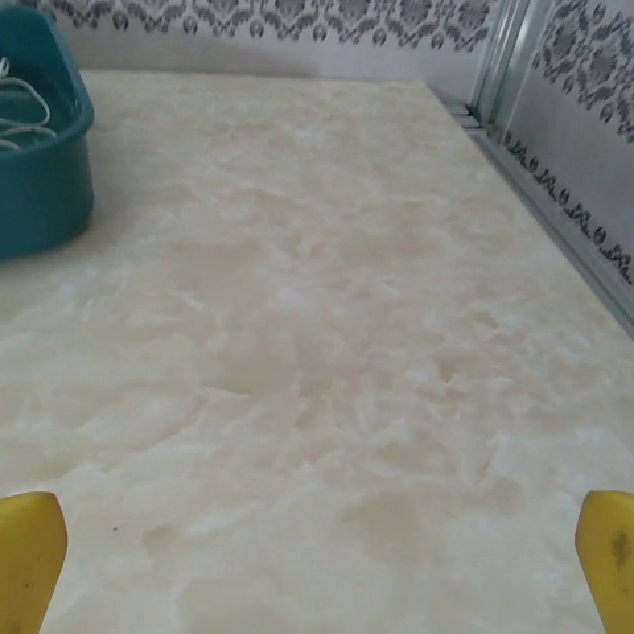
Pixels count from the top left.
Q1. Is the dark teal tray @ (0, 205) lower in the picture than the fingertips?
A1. no

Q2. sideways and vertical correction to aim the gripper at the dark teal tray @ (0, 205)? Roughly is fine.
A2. 0.15 m left; 0.02 m up

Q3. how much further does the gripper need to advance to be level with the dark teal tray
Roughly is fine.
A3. 0.18 m

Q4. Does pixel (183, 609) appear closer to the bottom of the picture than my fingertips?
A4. yes

